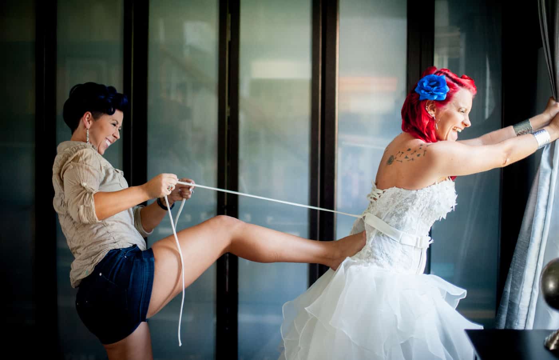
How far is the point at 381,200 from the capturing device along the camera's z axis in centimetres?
159

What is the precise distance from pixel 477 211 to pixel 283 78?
4.36 ft

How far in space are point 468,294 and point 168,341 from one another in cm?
178

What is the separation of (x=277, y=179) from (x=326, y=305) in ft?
3.42

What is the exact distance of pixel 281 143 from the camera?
2379 millimetres

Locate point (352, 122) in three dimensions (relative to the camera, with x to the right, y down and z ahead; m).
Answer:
(0.41, -0.33, 2.34)

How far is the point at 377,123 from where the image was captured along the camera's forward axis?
7.65 ft

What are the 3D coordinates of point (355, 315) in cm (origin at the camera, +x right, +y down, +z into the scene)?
(26, 46, 140)

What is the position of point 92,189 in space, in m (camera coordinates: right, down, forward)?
(-0.67, 0.03, 1.47)

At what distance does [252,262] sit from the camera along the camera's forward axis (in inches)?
95.2

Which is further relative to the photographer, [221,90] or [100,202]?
[221,90]

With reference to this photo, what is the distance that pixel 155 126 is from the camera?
2.41 m

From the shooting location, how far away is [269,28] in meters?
2.37

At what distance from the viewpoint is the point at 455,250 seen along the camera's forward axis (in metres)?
2.32

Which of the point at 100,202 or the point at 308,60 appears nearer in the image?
the point at 100,202

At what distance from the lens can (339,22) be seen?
7.61ft

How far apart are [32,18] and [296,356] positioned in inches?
92.6

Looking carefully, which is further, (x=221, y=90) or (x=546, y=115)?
(x=221, y=90)

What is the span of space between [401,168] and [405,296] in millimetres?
464

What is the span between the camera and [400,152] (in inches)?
62.6

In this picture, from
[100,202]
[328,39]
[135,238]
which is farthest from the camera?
[328,39]

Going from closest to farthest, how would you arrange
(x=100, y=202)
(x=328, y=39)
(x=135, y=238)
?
(x=100, y=202)
(x=135, y=238)
(x=328, y=39)

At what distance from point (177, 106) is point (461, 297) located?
5.80 ft
